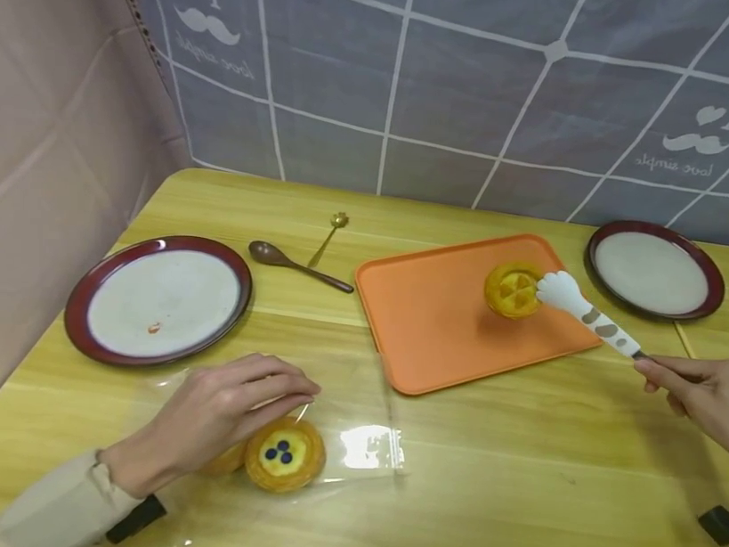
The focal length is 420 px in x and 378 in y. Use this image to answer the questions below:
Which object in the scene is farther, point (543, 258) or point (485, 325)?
point (543, 258)

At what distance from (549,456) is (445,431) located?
0.374 feet

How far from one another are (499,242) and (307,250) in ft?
0.91

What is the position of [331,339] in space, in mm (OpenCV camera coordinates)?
(-40, 91, 523)

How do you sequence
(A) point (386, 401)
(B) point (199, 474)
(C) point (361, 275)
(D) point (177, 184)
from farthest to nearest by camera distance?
(D) point (177, 184) > (C) point (361, 275) > (A) point (386, 401) > (B) point (199, 474)

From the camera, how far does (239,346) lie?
52.2cm

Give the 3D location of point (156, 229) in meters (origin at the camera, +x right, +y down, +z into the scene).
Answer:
(-0.289, -0.069, 0.625)

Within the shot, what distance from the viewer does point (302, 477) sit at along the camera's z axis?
15.78 inches

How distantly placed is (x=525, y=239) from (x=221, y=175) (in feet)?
1.61

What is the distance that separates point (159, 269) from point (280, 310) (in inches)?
6.87

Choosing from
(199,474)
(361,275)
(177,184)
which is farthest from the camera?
(177,184)

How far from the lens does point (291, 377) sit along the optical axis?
350 mm

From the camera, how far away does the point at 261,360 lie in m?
0.37

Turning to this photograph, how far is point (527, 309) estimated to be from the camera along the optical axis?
17.71 inches

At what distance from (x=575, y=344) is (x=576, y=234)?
242mm

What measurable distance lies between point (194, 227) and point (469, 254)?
389 mm

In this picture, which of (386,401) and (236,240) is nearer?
(386,401)

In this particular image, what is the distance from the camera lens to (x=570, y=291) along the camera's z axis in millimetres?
425

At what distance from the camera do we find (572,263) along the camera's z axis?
0.60 m

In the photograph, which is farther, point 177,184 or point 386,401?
point 177,184

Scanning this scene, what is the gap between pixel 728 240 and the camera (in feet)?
2.06

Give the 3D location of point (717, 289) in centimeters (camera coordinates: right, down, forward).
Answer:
(50.6, 2.6, 54.0)

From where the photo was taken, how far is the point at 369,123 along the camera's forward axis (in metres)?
0.54
